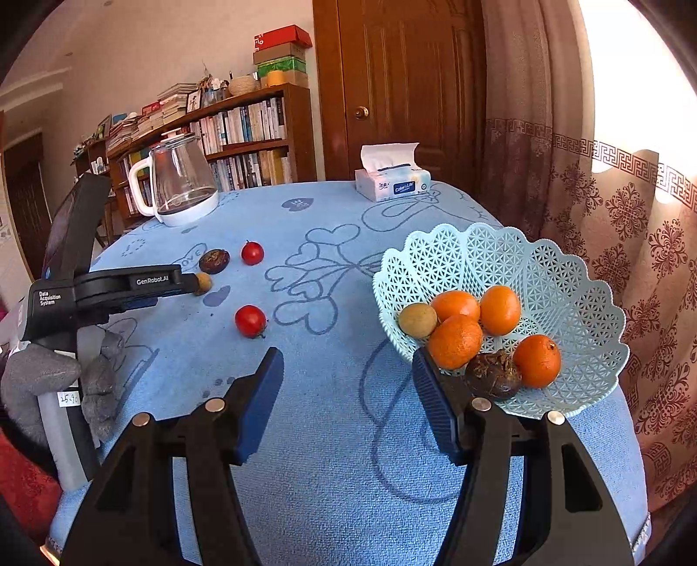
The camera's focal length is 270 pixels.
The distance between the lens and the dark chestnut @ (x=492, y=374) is 14.1 cm.
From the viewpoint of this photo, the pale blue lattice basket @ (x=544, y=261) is 22.0 cm away.
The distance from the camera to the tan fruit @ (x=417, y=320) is 17.7 cm.
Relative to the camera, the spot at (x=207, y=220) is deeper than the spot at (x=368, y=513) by 36.2 cm.
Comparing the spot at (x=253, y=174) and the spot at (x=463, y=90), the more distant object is the spot at (x=253, y=174).
